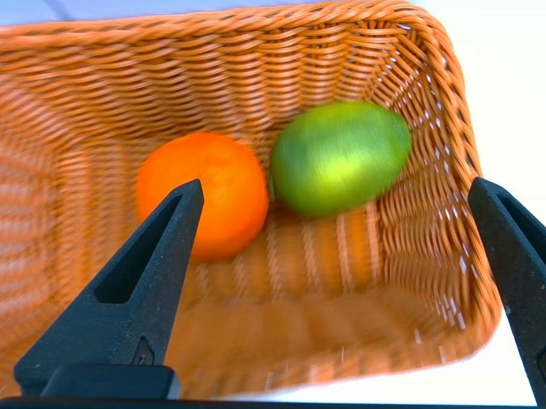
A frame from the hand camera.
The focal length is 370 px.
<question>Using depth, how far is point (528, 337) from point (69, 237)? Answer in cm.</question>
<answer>Roughly 27.2cm.</answer>
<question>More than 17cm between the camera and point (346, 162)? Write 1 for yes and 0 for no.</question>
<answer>1</answer>
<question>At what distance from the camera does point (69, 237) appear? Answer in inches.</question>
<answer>Roughly 10.5in.</answer>
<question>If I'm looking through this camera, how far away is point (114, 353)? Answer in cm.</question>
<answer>Roughly 6.6cm.</answer>
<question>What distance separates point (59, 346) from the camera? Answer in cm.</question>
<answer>Roughly 6.7cm.</answer>
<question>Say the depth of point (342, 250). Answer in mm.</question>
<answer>Roughly 255mm.</answer>
